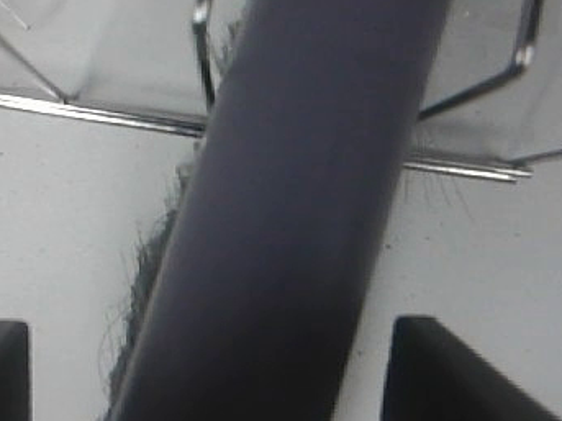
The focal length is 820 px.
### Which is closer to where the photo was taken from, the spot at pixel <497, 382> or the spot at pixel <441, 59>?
The spot at pixel <497, 382>.

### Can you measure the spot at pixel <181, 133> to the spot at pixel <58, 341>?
Approx. 65 mm.

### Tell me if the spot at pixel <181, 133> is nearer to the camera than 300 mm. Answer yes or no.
Yes.

